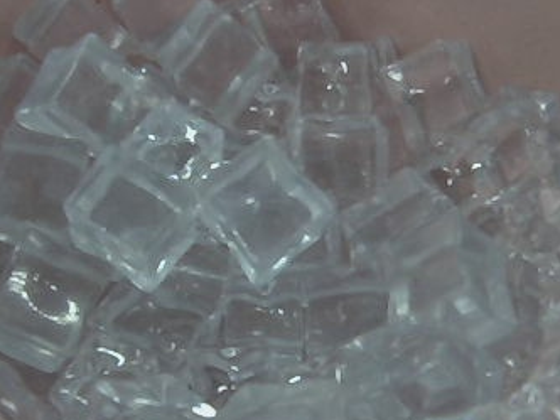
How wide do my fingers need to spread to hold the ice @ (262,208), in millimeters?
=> 24 mm
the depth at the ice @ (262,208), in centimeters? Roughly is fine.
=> 19 cm
